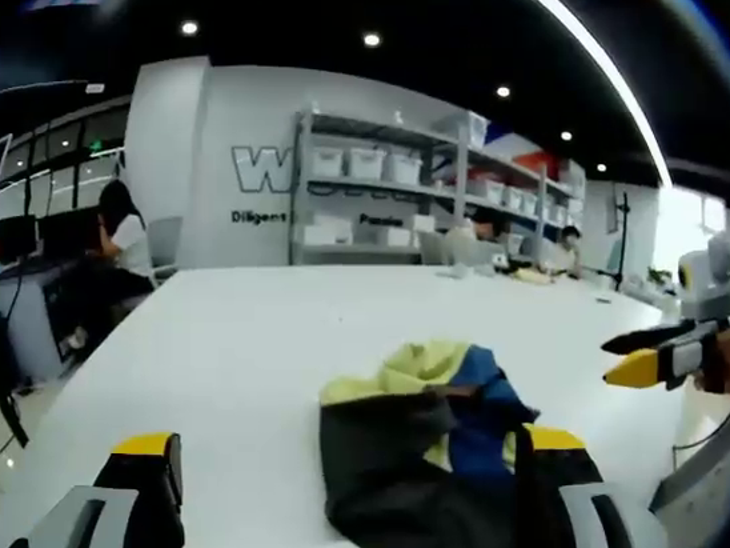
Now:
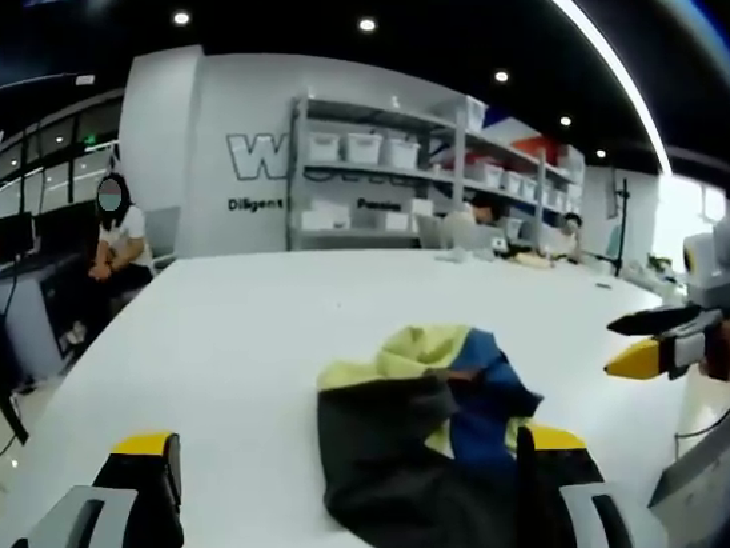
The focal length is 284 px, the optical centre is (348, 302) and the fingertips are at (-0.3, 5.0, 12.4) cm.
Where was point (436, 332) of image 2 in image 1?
[436, 349]
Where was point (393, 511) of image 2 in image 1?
[393, 521]
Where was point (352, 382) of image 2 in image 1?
[354, 396]
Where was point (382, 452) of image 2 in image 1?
[382, 465]
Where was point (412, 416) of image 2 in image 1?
[411, 431]
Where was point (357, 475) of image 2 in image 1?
[358, 486]
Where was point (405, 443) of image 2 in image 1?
[405, 456]
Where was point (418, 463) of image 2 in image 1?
[417, 476]
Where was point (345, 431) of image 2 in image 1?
[347, 444]
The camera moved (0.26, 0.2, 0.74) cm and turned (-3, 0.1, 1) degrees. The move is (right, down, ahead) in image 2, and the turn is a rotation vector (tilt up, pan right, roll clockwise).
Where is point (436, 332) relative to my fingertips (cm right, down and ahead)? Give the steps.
Match in image 1: (436, 349)
Lens distortion: small
With the camera's turn undone = (436, 349) rotated by (3, -0.1, -1) degrees = (436, 332)
Disparity in x = 436 - 436 = 0 px, too small to triangulate
Estimated depth ≈ 31.4 cm
Right of the camera ≈ 10.1 cm
Down from the camera ≈ 3.5 cm
From the fingertips = (right, down, depth) - fingertips = (10.1, 3.5, 31.4) - (-0.3, 5.0, 12.4) = (10.4, -1.5, 19.0) cm
Would the fingertips close on that exact spot? no
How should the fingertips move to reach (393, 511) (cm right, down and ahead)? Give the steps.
Match in image 1: (393, 521)
Lens distortion: too large to triangulate
Estimated depth ≈ 16.1 cm
Right of the camera ≈ 3.3 cm
Down from the camera ≈ 15.0 cm
From the fingertips = (right, down, depth) - fingertips = (3.3, 15.0, 16.1) - (-0.3, 5.0, 12.4) = (3.6, 10.0, 3.7) cm
Would the fingertips close on that exact spot? no
